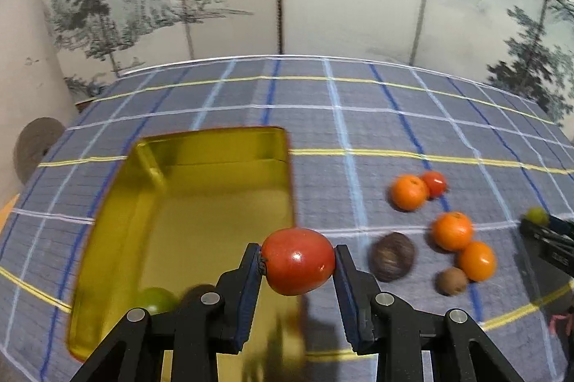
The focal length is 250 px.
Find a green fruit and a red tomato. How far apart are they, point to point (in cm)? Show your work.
Green fruit: at (157, 300), depth ~ 14.8 cm
Red tomato: at (297, 261), depth ~ 10.3 cm
Difference in the image plane ~ 11.3 cm
Depth difference = 14.8 - 10.3 = 4.5 cm
Total distance = sqrt(difference in the image plane**2 + depth difference**2) = sqrt(11.3**2 + 4.5**2) = 12.2 cm
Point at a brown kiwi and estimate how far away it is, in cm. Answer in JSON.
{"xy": [452, 281], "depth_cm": 17.0}
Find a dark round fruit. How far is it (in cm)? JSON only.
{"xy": [391, 256], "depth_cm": 18.4}
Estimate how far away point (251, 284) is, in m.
0.089
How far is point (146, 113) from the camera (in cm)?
37.6
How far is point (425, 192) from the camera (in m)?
0.231
